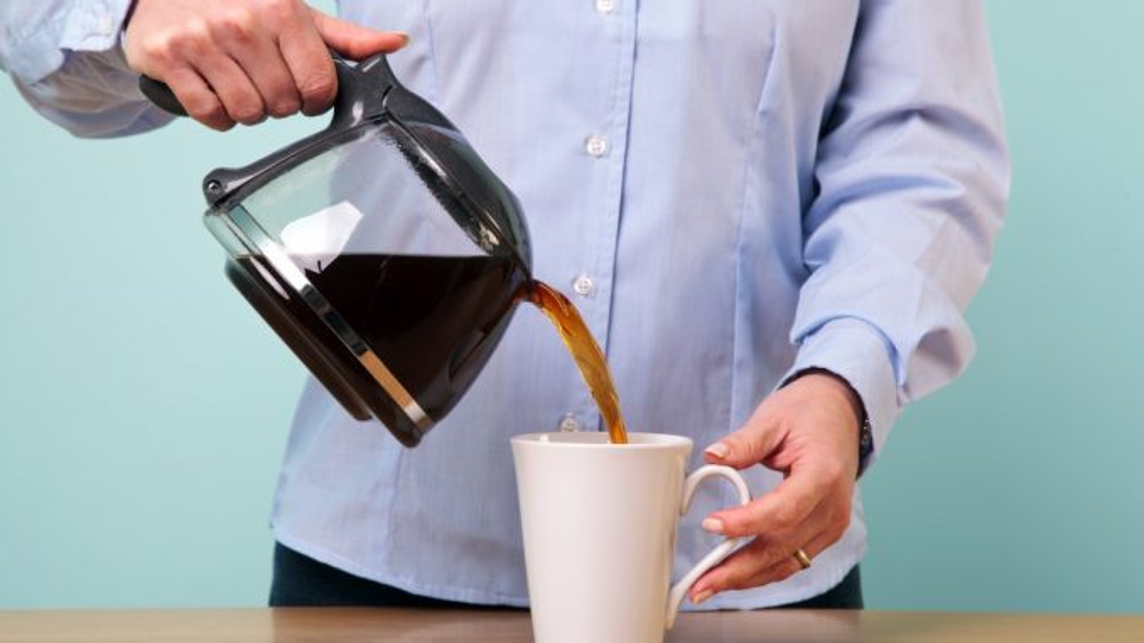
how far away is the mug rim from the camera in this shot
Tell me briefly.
That's 1.26 metres.

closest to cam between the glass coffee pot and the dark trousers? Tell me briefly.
The glass coffee pot sits closer.

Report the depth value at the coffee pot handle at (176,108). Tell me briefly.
1.24 metres from the camera.

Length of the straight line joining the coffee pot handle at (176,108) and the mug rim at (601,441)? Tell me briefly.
Close to 0.28 metres.

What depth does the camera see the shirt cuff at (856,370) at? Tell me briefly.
I'd estimate 1.29 metres.

